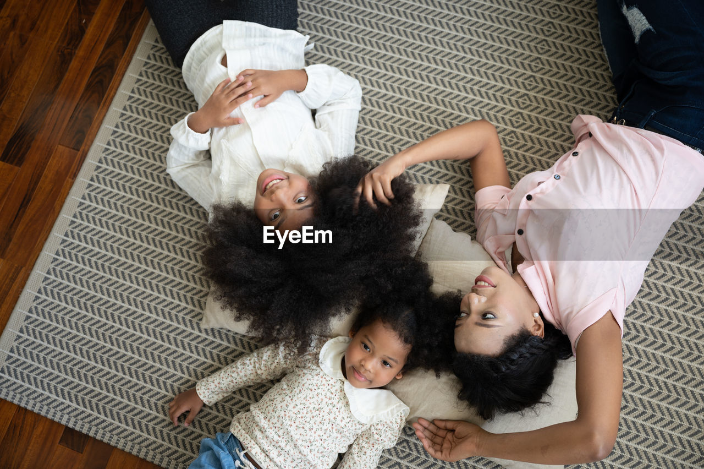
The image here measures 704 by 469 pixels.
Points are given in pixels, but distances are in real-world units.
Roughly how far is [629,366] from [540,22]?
3.32 ft

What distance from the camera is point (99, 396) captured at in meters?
1.33

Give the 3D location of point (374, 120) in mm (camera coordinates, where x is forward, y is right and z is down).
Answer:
(1433, 67, -335)

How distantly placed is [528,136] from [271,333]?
2.98 feet

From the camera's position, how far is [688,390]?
127 centimetres

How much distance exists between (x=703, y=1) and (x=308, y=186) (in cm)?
103

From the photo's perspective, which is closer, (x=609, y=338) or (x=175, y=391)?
(x=609, y=338)

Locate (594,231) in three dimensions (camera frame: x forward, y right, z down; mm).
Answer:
(1101, 548, -7)

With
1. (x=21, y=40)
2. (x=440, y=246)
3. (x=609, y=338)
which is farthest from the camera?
(x=21, y=40)

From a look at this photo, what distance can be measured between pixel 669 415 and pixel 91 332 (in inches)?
61.3

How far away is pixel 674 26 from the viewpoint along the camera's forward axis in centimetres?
116

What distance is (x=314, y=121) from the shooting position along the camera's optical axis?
142 centimetres

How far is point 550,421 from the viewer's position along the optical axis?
1.14 meters

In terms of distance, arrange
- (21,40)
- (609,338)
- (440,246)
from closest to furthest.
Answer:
(609,338), (440,246), (21,40)

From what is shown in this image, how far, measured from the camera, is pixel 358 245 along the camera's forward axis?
110cm

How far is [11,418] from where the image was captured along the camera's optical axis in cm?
133

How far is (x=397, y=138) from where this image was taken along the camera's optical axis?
1419 mm

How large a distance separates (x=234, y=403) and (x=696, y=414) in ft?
3.96

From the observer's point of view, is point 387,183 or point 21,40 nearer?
point 387,183

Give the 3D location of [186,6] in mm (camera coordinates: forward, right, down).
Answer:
(1339, -454, -625)

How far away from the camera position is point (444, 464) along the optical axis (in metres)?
1.26

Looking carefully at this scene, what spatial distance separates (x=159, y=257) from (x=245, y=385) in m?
0.44
